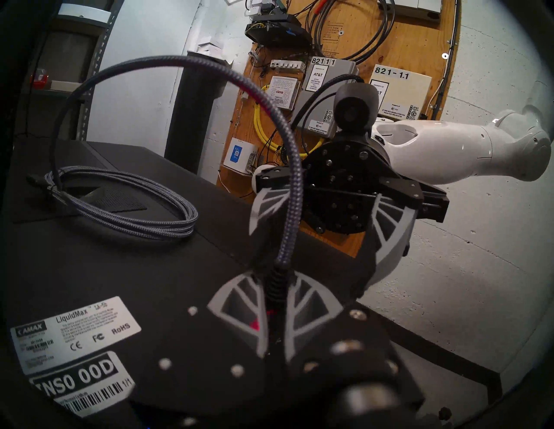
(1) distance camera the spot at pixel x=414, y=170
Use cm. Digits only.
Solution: 25.5
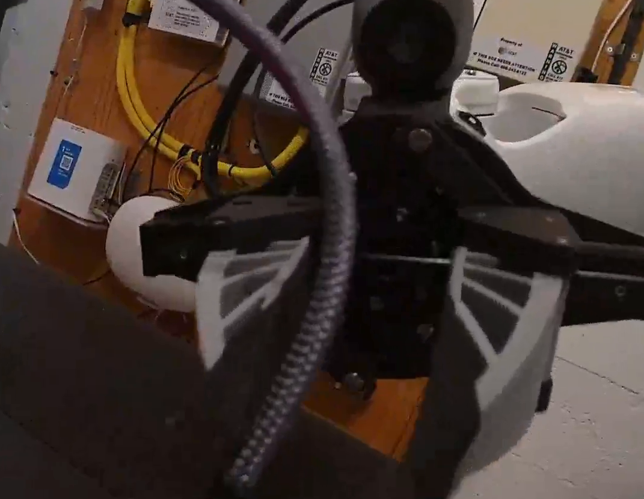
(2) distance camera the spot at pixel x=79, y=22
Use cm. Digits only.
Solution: 137.3
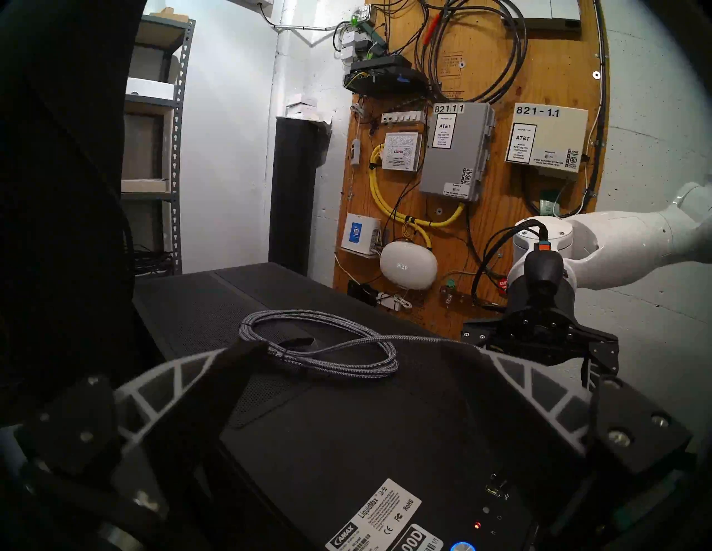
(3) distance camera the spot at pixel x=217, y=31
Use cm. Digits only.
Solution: 119.3
